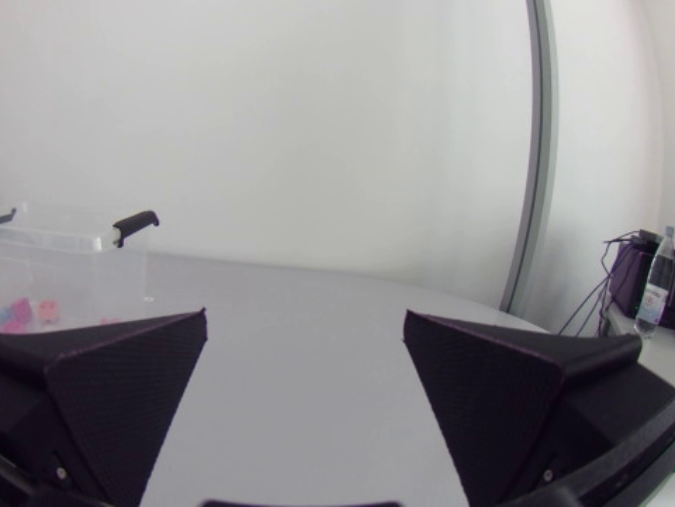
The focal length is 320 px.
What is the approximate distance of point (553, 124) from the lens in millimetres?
540

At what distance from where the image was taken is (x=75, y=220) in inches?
14.33

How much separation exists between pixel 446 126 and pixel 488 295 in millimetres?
527

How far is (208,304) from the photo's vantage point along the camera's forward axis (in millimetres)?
525

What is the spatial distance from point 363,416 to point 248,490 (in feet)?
0.51

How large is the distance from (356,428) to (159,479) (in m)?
0.20

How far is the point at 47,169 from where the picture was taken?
62.7 cm

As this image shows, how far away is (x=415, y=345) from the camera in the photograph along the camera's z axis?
0.350 ft

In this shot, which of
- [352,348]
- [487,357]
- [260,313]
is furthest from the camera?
[260,313]

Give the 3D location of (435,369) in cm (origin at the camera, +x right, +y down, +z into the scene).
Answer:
(3.1, 3.6, 9.2)

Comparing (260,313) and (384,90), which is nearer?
(260,313)

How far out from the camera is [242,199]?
29.49 inches

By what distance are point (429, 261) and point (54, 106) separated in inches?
47.19

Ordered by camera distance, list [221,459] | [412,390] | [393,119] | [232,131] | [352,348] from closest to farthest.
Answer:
1. [221,459]
2. [412,390]
3. [352,348]
4. [232,131]
5. [393,119]

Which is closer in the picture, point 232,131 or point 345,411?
point 345,411

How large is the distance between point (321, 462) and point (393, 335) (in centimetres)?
29.3

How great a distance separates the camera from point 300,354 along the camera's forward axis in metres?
0.43

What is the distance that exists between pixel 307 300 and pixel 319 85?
19.93 inches

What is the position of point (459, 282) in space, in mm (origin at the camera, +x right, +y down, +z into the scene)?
(360, 87, 898)

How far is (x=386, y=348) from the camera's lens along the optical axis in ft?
1.56

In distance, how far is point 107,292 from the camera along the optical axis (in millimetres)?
284

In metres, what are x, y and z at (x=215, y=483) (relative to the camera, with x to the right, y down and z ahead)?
(-0.095, 0.194, 0.202)

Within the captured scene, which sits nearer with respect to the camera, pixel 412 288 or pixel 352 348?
pixel 352 348
